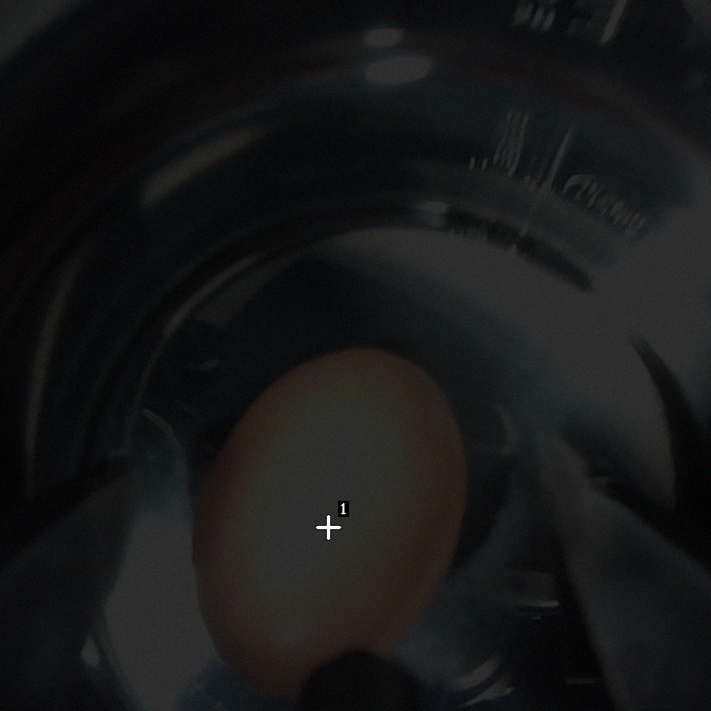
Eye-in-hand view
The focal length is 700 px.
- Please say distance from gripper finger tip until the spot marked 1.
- 3.3 centimetres.
